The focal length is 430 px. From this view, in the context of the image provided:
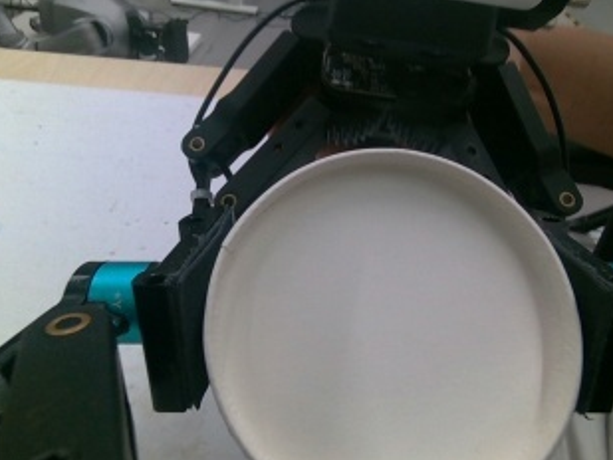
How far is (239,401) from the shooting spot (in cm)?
7.5

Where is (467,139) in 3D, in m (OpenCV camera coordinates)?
(0.051, -0.029, 0.133)

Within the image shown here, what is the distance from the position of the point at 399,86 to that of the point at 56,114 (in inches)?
15.58

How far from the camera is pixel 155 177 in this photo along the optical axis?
358 mm

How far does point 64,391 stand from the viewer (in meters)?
0.055

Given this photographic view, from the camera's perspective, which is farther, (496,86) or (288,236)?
(496,86)

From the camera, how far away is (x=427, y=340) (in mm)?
77

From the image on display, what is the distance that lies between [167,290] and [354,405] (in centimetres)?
3.8

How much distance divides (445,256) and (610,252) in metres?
0.429

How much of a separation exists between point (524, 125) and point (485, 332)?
3.18 inches

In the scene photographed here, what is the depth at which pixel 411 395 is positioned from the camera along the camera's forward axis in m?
0.075

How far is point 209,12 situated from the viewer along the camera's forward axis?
247.8cm

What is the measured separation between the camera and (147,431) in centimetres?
21.6

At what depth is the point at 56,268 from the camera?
0.285 m

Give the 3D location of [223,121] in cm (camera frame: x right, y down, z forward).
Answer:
(-2.6, -3.4, 13.7)

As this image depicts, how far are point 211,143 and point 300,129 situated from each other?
28 millimetres

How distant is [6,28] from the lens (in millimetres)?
1922

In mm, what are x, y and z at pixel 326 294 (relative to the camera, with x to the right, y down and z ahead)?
(4, 12, 79)

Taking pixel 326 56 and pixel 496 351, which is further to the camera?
pixel 326 56

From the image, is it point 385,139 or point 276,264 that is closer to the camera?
point 276,264

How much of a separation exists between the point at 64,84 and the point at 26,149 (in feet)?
0.434
